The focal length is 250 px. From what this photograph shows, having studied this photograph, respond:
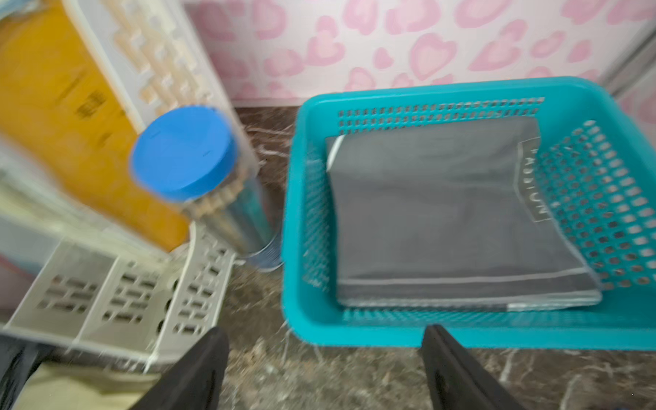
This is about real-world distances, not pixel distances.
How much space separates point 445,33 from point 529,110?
0.541ft

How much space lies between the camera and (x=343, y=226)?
29.4cm

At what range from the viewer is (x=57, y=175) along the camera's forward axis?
0.524 ft

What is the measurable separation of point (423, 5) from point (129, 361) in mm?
583

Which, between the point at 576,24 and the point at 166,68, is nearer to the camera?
the point at 166,68

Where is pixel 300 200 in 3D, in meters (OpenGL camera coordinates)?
(-0.028, 0.004, -0.248)

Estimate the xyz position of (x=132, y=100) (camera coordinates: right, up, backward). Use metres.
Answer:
(-0.139, 0.069, -0.170)

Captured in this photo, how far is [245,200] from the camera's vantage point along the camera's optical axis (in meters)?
0.196

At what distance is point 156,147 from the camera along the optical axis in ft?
0.535

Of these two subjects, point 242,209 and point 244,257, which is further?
point 244,257

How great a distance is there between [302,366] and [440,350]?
24.2cm

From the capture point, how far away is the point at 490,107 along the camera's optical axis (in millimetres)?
313

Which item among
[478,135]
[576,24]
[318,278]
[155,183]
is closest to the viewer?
[155,183]

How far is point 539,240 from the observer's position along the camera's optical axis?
0.281 metres

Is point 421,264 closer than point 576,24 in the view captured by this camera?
Yes

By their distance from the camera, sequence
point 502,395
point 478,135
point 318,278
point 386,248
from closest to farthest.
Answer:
point 502,395 → point 318,278 → point 386,248 → point 478,135

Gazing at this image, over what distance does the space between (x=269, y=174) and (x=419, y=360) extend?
1.007ft

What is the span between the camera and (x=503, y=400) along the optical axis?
0.062 metres

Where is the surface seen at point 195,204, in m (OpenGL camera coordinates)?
(-0.092, 0.000, -0.168)

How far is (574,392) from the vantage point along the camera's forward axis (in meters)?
0.256

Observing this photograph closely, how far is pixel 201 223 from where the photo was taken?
0.633 feet

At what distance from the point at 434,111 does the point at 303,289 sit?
10.16 inches

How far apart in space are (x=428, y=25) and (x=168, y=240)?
0.440 m
